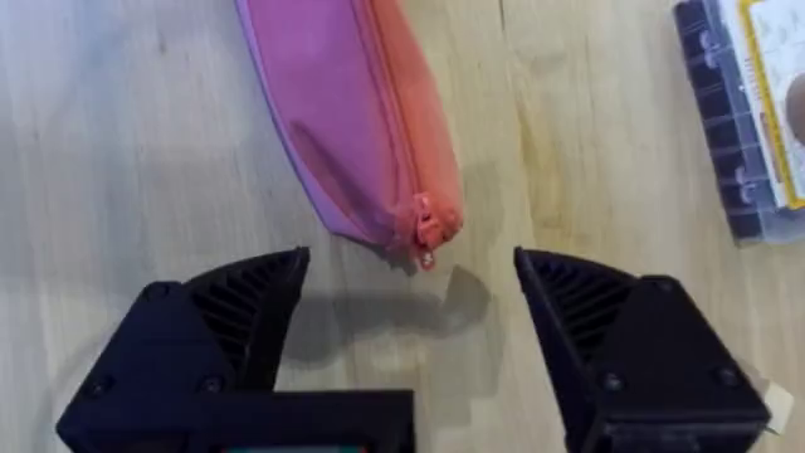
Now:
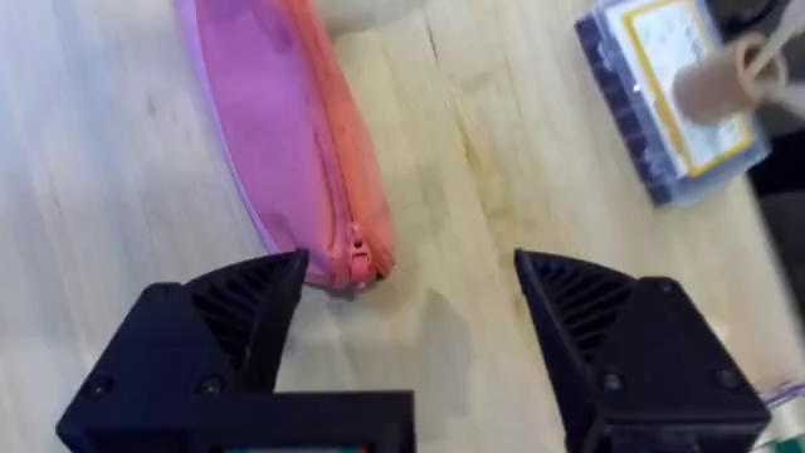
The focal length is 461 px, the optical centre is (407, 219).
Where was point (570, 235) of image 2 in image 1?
[631, 259]
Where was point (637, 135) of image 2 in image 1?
[731, 150]
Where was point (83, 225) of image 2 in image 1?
[66, 174]
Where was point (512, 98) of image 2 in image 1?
[587, 88]
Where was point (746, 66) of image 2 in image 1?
out of view
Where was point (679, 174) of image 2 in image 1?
[778, 204]
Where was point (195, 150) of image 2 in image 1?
[206, 102]
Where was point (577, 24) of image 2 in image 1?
[678, 7]
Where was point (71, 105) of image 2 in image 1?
[68, 30]
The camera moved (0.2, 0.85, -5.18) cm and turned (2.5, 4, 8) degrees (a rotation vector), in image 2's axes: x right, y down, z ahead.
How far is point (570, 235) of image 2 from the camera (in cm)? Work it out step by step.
Same point in image 1: (631, 259)
Lens distortion: small
With the camera's turn undone = (631, 259) rotated by (-2.5, -4, -8) degrees = (598, 249)
Shift in x = 598 - 570 = 28 px
Pixels from centre = 598 - 407 = 191 px
Depth = (focal length · move right - pixels from centre · move ahead) / shift = (461 · 0.2 - 191 · (-5.18)) / 28 = (92.2 - (-989.38)) / 28 = 1081.58 / 28 = 38.6 cm
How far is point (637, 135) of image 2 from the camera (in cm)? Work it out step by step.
Same point in image 1: (731, 150)
Lens distortion: small
With the camera's turn undone = (731, 150) rotated by (-2.5, -4, -8) degrees = (673, 133)
Shift in x = 673 - 637 = 36 px
Pixels from centre = 673 - 407 = 266 px
Depth = (focal length · move right - pixels from centre · move ahead) / shift = (461 · 0.2 - 266 · (-5.18)) / 36 = (92.2 - (-1377.88)) / 36 = 1470.08 / 36 = 40.8 cm
